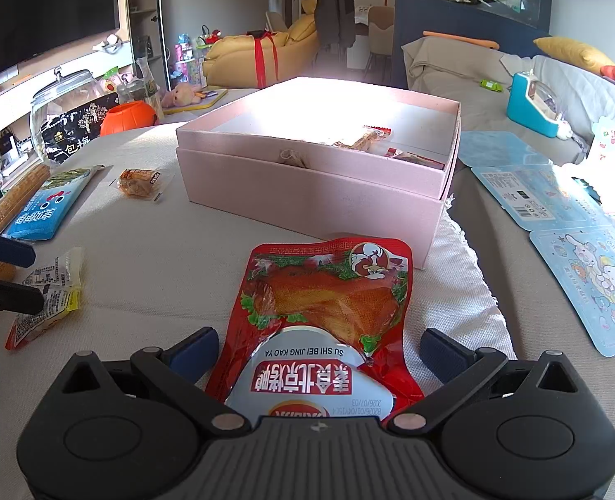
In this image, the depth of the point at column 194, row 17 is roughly 260.9 centimeters.
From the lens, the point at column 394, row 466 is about 4.1 centimeters away.
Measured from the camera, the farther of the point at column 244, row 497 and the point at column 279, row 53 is the point at column 279, row 53.
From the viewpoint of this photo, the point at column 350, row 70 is 333.6 centimeters away.
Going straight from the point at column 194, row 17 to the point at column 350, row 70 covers 202.7 centimeters.
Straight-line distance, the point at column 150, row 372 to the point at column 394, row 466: 6.6 centimeters.
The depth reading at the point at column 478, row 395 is 6.4 centimeters.
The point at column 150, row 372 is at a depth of 7.2 centimeters.
